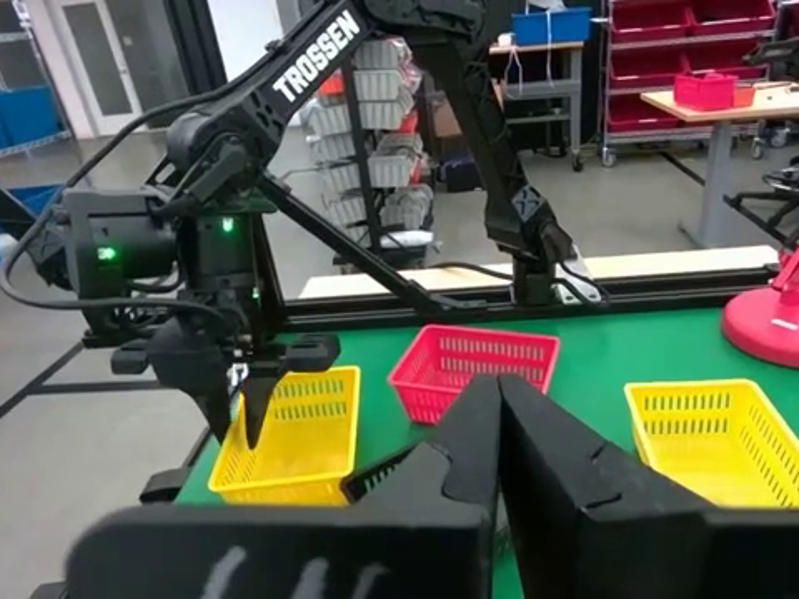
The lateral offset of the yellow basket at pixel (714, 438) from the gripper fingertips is 22.4 centimetres to the right.
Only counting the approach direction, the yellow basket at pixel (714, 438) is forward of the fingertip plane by 29.8 centimetres.
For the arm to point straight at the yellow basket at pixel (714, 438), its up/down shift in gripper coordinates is 21.9 centimetres down.
